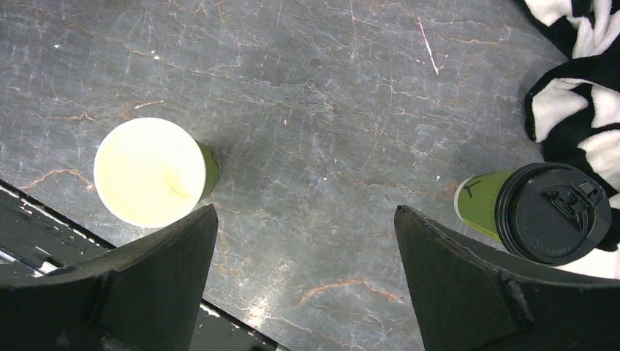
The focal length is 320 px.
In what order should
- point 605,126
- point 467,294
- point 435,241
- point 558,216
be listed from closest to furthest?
1. point 467,294
2. point 435,241
3. point 558,216
4. point 605,126

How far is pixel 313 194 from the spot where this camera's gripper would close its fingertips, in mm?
218

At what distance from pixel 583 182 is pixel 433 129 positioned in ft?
0.49

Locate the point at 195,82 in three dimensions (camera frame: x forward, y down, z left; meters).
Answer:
(0.358, -0.107, 0.128)

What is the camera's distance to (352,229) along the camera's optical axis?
37.0cm

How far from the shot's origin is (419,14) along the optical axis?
0.37 m

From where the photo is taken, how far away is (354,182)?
36.9cm

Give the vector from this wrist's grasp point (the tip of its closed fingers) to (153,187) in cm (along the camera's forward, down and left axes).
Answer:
(14.4, -0.7, 14.3)

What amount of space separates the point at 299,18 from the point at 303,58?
0.04 metres

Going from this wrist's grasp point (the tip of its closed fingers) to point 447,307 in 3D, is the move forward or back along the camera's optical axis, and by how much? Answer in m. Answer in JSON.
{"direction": "back", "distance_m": 0.055}

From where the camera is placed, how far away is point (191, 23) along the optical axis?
0.36m

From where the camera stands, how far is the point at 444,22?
0.37 m

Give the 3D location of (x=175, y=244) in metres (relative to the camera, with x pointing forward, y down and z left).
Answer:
(0.103, 0.022, 0.043)

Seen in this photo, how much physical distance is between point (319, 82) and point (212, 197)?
18.0cm

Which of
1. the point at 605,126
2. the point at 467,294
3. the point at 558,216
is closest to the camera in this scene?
the point at 467,294

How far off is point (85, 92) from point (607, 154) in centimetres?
58.0

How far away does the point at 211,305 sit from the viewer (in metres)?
0.37

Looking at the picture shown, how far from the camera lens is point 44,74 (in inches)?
13.85

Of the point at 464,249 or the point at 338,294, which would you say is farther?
the point at 338,294

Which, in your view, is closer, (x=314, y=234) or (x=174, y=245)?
(x=174, y=245)

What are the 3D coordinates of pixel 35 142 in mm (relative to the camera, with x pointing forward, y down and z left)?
(353, -39, 308)

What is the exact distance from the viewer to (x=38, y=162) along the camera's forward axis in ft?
1.16

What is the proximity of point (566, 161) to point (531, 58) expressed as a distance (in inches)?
5.04

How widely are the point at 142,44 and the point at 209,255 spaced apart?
0.32m

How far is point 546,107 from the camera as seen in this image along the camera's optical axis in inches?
13.83

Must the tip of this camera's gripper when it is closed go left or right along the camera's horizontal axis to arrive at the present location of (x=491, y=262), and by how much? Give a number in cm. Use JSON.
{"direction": "right", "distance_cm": 4.8}

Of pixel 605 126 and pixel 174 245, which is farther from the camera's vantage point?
pixel 605 126
